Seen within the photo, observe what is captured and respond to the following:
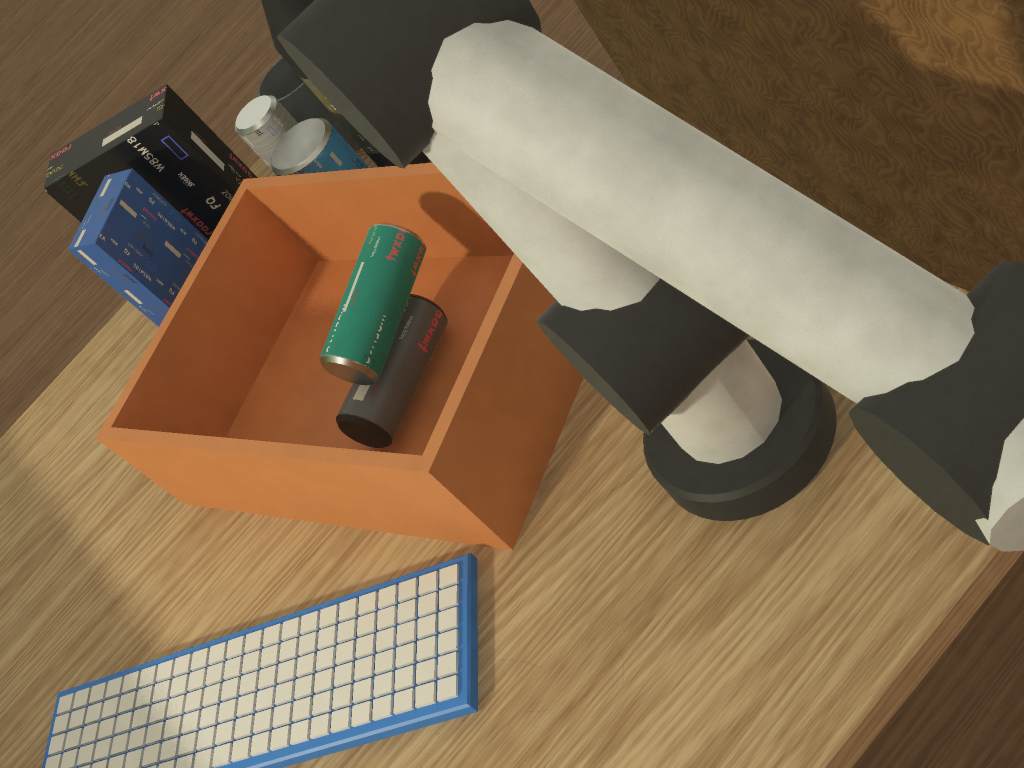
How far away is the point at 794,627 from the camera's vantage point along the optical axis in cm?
89.5

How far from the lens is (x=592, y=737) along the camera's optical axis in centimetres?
92.7

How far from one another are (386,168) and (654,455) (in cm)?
40.3

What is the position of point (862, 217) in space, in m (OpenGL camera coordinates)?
(0.435, 0.207, -1.700)

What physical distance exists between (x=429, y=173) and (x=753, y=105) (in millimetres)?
616

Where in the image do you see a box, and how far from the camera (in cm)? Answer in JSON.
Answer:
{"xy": [138, 243], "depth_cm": 134.4}

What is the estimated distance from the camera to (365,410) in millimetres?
1163

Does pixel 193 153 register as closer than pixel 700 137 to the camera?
No

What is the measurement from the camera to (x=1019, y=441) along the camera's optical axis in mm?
689

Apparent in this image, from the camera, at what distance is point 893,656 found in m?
0.85

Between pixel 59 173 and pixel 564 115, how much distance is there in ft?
2.70

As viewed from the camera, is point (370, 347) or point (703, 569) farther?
point (370, 347)

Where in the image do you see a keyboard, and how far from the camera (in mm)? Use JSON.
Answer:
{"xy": [288, 683], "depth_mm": 1078}

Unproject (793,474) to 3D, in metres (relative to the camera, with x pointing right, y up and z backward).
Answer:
(0.192, -0.062, -0.934)

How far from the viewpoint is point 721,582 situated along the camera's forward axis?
3.095 ft

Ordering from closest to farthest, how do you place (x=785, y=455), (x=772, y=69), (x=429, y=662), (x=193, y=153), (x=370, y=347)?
(x=785, y=455) → (x=429, y=662) → (x=370, y=347) → (x=193, y=153) → (x=772, y=69)

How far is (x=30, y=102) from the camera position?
4.31 metres

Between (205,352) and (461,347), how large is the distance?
26.1 cm

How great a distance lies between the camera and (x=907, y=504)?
35.53 inches
